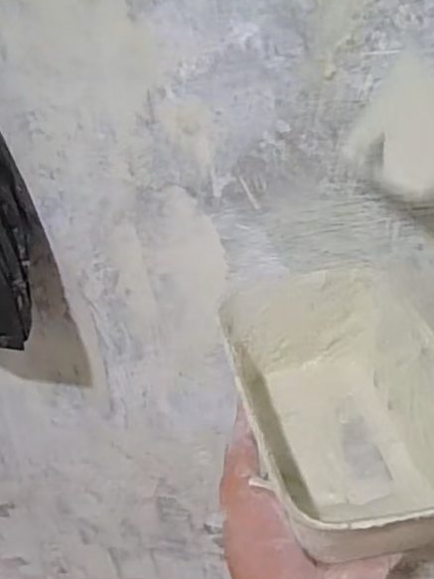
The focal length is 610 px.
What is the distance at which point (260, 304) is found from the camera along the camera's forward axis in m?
0.410

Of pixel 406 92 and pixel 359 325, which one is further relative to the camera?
pixel 359 325

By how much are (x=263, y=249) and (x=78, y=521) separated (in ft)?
1.185

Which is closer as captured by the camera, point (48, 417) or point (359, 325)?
point (359, 325)

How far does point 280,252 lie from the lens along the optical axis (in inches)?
17.15

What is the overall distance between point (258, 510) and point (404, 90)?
253mm

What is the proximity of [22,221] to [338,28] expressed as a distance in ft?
0.819

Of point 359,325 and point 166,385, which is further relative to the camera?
point 166,385

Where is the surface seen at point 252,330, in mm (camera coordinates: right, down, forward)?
(23, 28, 413)

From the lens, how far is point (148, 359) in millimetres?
501

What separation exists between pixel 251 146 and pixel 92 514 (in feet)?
1.313

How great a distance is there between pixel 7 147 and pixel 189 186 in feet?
0.468

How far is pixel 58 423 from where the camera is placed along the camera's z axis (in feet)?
1.822

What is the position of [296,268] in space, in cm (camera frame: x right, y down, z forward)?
(5.5, -1.4, 43.5)

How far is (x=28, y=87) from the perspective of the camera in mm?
431

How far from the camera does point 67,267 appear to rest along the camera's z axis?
0.480 meters

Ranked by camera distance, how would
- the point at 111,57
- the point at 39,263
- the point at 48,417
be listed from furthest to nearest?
the point at 48,417
the point at 39,263
the point at 111,57

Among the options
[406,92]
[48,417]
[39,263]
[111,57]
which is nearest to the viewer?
[406,92]

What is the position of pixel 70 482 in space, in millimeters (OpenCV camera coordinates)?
(-145, 189, 582)

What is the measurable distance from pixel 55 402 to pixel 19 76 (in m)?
0.282

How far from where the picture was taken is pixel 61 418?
55.1 centimetres

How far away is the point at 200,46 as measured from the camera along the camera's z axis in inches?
15.49

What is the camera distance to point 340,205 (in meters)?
0.411
